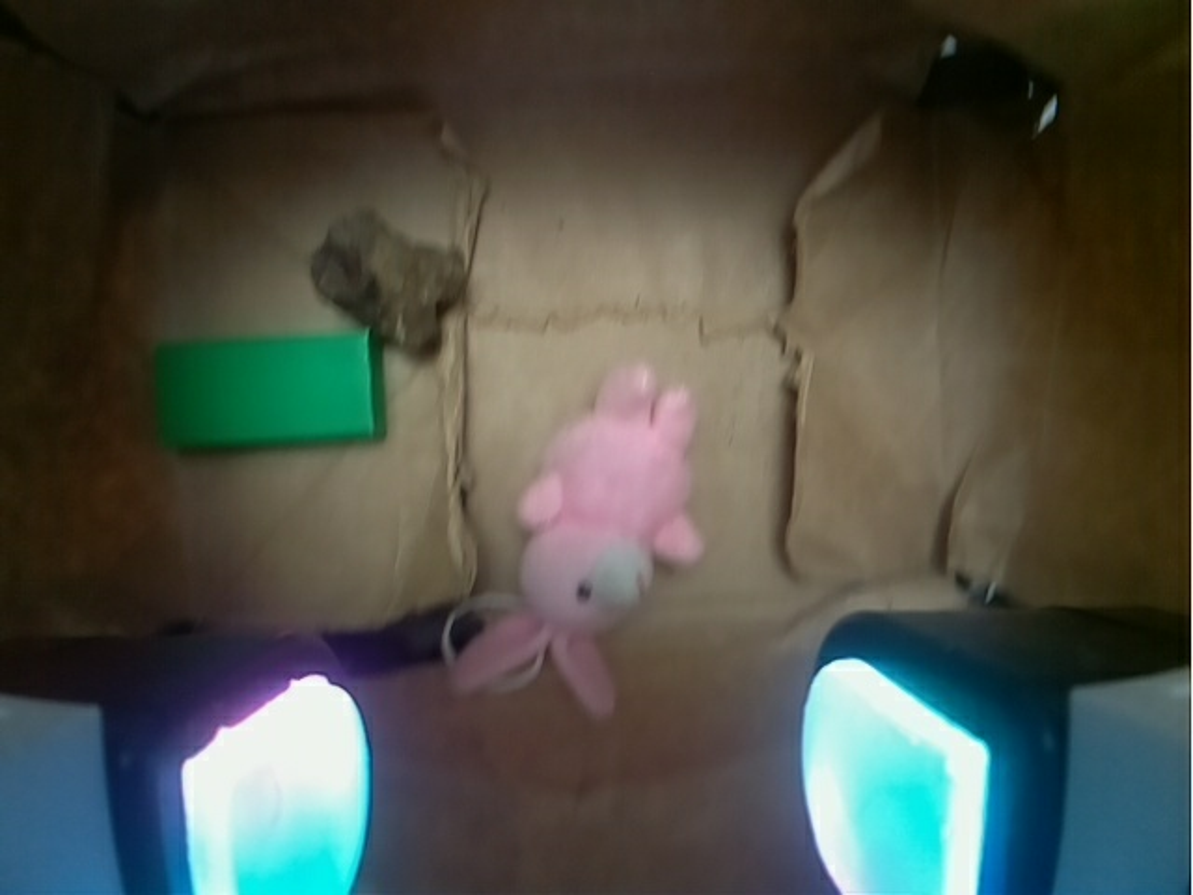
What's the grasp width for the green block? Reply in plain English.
30 millimetres or so.
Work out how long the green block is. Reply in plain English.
close to 66 millimetres
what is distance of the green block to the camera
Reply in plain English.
It's roughly 174 millimetres from the lens.
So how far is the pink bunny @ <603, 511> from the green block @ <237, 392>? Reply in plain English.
Roughly 110 millimetres.
